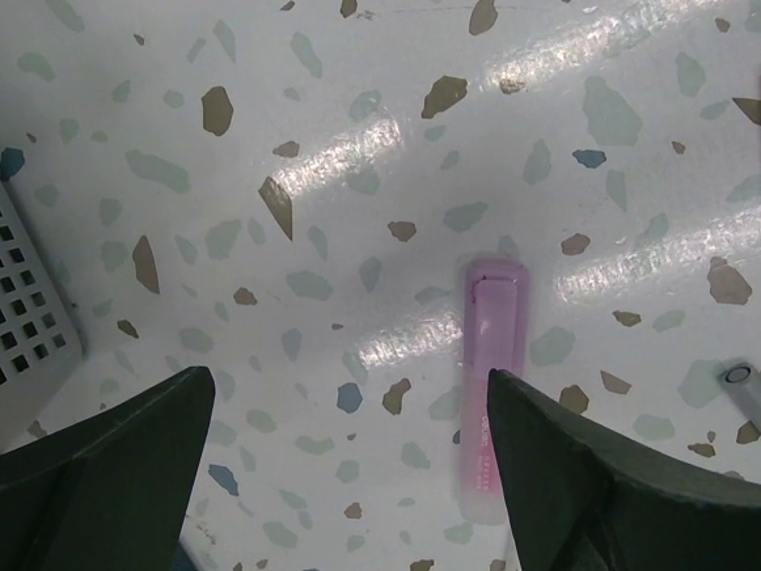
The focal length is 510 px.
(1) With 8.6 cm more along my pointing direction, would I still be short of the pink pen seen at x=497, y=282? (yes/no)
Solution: no
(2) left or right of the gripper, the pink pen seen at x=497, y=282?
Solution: Pretty sure it's right.
